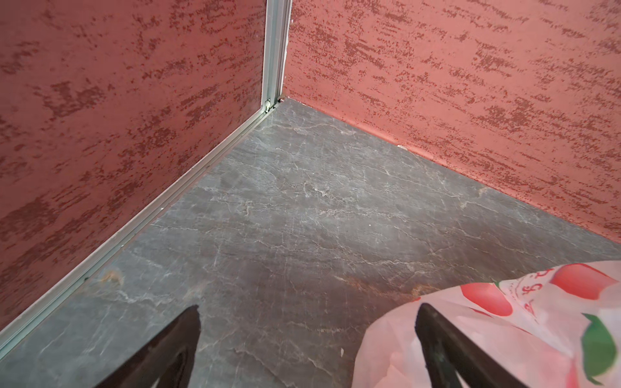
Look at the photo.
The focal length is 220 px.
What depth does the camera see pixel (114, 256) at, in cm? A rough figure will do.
21 cm
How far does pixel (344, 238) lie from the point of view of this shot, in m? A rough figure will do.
0.28 m
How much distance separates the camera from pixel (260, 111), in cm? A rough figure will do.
50 cm
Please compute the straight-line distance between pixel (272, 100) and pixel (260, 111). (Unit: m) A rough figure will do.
0.04 m
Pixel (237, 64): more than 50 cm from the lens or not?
nope
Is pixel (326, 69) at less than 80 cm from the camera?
yep
